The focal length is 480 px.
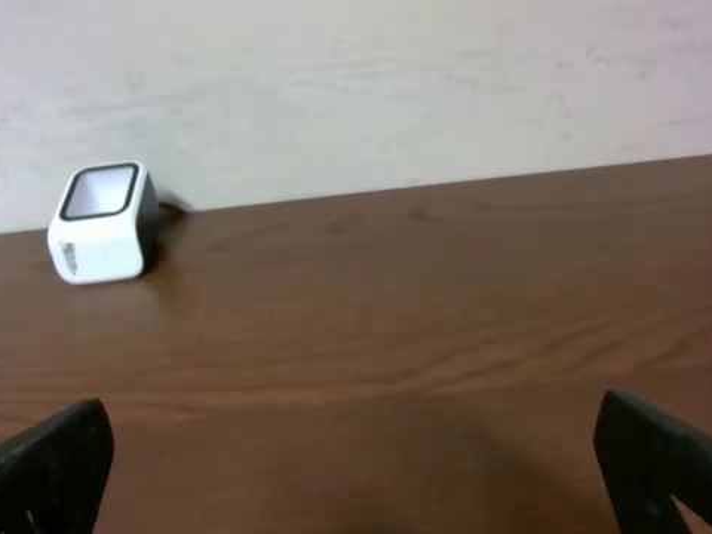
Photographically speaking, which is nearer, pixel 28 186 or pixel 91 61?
pixel 91 61

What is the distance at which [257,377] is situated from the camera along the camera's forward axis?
0.346m

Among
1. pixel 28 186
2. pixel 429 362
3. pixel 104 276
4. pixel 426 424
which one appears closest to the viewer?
pixel 426 424

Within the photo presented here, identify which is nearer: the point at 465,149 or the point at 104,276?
the point at 104,276

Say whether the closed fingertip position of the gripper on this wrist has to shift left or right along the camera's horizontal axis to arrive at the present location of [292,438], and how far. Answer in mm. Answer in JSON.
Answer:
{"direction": "left", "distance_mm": 37}

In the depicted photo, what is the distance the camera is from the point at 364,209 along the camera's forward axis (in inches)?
22.39

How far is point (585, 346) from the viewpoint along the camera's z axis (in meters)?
0.345

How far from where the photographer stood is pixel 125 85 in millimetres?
528

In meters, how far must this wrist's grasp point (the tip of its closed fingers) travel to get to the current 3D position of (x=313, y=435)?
0.216

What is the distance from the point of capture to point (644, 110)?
0.574m

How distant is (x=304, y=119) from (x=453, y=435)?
40.0 centimetres

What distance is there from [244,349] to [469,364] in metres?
0.170

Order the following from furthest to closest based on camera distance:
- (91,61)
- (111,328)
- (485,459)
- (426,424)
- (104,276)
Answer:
(91,61), (104,276), (111,328), (426,424), (485,459)

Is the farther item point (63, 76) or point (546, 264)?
point (63, 76)

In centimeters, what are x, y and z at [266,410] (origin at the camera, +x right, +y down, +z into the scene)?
(-6.0, 9.5, 31.9)

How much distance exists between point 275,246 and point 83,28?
1.003ft

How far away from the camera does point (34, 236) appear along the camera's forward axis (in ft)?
1.951

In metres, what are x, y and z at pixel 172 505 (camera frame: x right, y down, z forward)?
(-0.102, 0.133, 0.265)

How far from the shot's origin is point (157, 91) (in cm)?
53.2

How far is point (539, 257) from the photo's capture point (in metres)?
0.450

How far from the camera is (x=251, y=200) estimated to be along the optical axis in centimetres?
60.9

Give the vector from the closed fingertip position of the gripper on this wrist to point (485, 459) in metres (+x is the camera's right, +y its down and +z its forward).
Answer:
(0.076, 0.074, 0.179)

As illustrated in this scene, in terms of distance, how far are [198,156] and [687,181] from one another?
570 mm

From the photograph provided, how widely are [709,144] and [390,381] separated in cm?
54.5

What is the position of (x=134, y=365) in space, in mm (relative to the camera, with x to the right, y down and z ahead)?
(-173, 77, 370)

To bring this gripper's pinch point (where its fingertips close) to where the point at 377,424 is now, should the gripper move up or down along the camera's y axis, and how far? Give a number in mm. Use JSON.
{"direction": "down", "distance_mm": 64}

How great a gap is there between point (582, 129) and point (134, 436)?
0.570m
